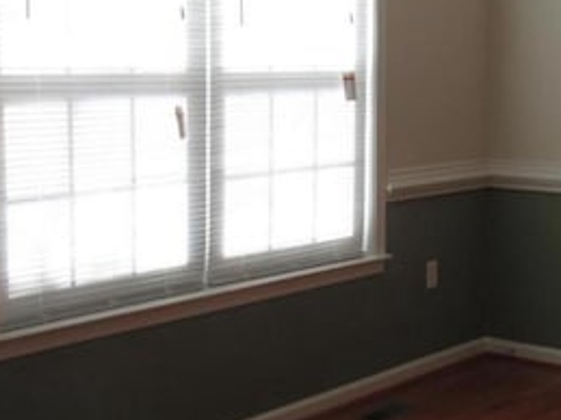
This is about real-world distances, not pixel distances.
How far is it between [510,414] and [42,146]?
215 cm

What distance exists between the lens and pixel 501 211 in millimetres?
5176

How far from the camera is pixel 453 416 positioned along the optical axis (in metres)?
4.36

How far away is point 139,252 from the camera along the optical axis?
366 centimetres

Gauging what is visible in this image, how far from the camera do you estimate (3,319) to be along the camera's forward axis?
3.34 m

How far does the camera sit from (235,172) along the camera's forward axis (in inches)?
155

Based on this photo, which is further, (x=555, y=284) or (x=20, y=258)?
(x=555, y=284)

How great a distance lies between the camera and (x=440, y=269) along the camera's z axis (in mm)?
4975

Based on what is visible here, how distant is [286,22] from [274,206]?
0.67m

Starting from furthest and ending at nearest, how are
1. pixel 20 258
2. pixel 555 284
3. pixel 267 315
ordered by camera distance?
pixel 555 284 → pixel 267 315 → pixel 20 258

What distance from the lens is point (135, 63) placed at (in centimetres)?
356

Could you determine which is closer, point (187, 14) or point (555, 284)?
point (187, 14)

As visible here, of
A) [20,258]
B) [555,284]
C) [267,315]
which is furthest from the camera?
[555,284]

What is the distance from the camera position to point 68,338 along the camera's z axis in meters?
3.46

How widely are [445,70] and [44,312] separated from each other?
2.23 m

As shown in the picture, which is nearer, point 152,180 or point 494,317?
point 152,180

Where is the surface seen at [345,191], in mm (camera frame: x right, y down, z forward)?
(260, -73, 4435)

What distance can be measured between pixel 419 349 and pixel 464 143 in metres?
0.95

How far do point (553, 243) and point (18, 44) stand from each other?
273 centimetres

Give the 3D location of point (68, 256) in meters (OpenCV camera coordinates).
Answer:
(-0.65, 0.14, 3.46)

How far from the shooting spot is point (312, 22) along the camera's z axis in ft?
13.7

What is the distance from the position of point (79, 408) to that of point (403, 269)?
1732 millimetres

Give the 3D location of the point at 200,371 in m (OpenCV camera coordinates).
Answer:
(-0.28, 0.56, 3.90)
